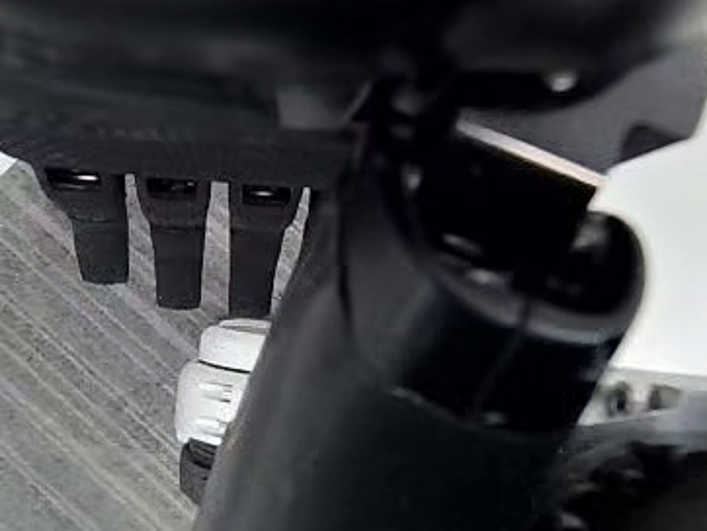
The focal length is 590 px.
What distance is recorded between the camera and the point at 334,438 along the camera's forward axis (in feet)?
0.19

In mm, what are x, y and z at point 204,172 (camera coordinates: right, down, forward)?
(-21, -13, 80)

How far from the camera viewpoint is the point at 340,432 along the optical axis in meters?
0.06

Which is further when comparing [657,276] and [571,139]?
[657,276]

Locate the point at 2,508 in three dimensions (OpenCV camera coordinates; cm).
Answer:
(-34.8, 24.1, 53.3)

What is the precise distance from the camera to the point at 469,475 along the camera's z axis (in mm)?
60

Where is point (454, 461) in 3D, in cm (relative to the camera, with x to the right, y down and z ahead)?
(1.0, 2.0, 5.9)

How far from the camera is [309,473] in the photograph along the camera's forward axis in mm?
61

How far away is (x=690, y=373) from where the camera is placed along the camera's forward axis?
22.04 inches

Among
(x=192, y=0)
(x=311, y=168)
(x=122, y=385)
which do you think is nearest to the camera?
(x=192, y=0)

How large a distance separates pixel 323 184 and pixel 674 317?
1.662 ft

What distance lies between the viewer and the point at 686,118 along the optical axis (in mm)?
59

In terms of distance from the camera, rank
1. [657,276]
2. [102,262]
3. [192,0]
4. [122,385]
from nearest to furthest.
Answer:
[192,0] → [102,262] → [657,276] → [122,385]

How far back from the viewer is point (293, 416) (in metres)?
0.06

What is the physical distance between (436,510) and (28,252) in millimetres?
630

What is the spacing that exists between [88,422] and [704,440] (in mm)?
594

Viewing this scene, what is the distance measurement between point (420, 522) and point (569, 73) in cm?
4.6

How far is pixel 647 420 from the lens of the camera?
9.1 cm

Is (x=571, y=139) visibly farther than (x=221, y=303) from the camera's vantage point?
No

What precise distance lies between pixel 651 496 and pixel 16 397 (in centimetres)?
61.9

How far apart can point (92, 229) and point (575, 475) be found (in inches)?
4.06

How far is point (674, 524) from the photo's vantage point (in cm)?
7.2

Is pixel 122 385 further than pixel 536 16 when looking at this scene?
Yes
